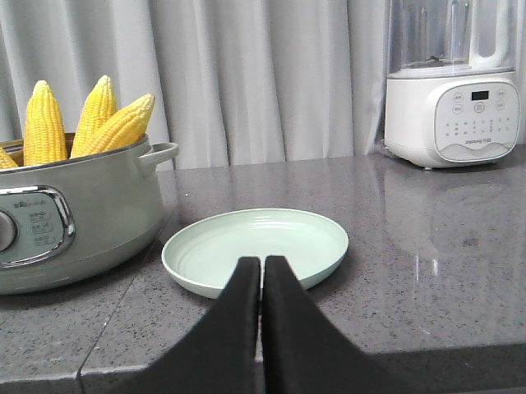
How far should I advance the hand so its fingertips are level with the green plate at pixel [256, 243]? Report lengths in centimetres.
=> About 32.1 centimetres
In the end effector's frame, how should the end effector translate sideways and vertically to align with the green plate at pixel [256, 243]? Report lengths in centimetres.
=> Left: 0.5 centimetres and down: 16.6 centimetres
